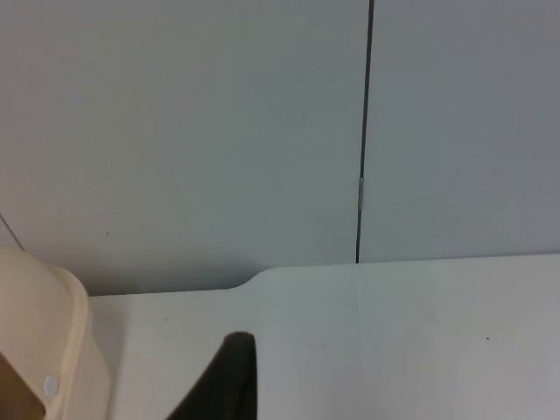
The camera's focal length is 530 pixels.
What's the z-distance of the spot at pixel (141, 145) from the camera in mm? I'd say 506 millimeters.
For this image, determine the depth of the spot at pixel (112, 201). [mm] Approximately 569 millimeters.
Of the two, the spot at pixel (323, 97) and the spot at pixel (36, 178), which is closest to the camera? The closer one is the spot at pixel (323, 97).
